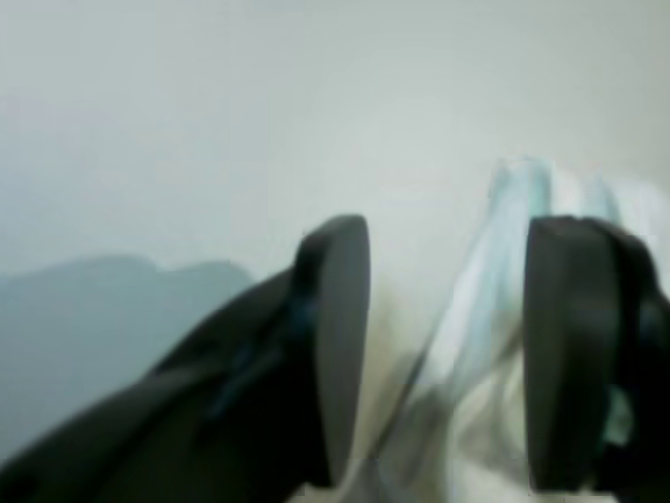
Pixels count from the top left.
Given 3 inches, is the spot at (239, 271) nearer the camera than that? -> No.
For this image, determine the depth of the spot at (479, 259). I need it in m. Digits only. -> 0.213
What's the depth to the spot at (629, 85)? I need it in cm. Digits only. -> 23.6
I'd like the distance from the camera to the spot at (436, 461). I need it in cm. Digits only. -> 20.5
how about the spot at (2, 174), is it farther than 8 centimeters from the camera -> Yes.
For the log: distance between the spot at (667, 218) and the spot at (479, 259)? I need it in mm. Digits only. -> 91
